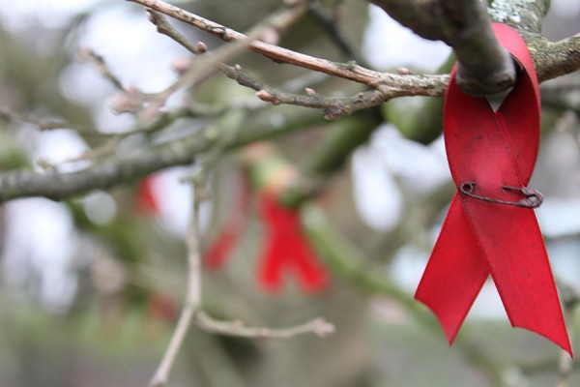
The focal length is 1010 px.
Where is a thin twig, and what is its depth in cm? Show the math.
Pixel: (281, 96)
Endpoints: (150, 18), (380, 104)
Size in pixels = √((380 − 150)² + (104 − 18)²) = 246 px
True size ≈ 8.0 cm
Depth = focal length × true size ÷ size in pixels = 1010 × 8.0 ÷ 246 = 32.8 cm
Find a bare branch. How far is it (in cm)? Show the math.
Pixel: (261, 331)
Endpoints: (197, 324), (333, 331)
Size in pixels = √((333 − 197)² + (331 − 324)²) = 136 px
True size ≈ 7.0 cm
Depth = focal length × true size ÷ size in pixels = 1010 × 7.0 ÷ 136 = 52.0 cm
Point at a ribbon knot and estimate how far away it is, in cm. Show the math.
Pixel: (493, 210)
Endpoints: (496, 24), (510, 320)
Size in pixels = √((510 − 496)² + (320 − 24)²) = 296 px
True size ≈ 9.9 cm
Depth = focal length × true size ÷ size in pixels = 1010 × 9.9 ÷ 296 = 33.8 cm
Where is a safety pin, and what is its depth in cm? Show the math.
Pixel: (523, 202)
Endpoints: (459, 190), (542, 199)
Size in pixels = √((542 − 459)² + (199 − 190)²) = 83 px
True size ≈ 2.8 cm
Depth = focal length × true size ÷ size in pixels = 1010 × 2.8 ÷ 83 = 34.1 cm
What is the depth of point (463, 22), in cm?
28.6
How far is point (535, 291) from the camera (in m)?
0.34
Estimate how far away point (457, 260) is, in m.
0.36
